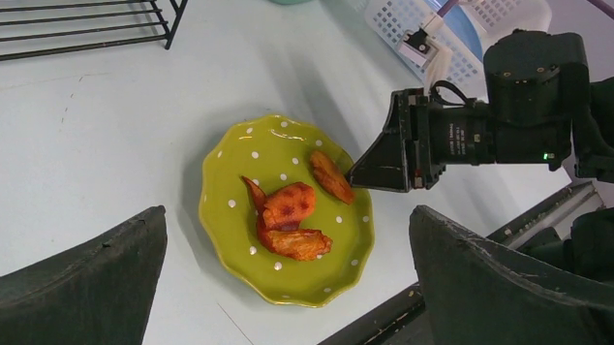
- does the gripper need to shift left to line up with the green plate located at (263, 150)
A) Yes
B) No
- A)
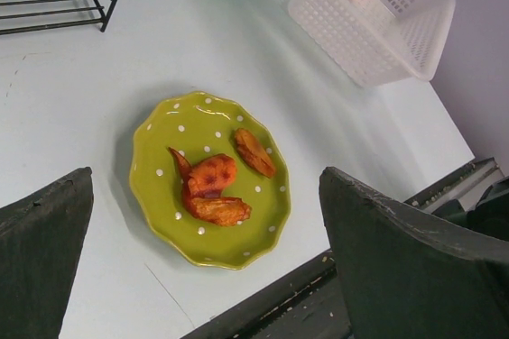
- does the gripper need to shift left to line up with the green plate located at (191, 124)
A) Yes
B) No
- A)
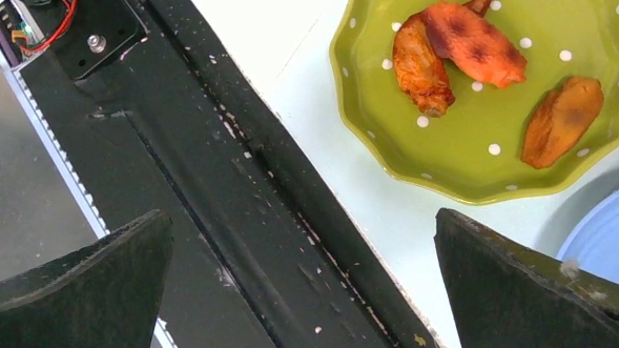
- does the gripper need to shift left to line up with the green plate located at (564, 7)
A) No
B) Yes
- A)
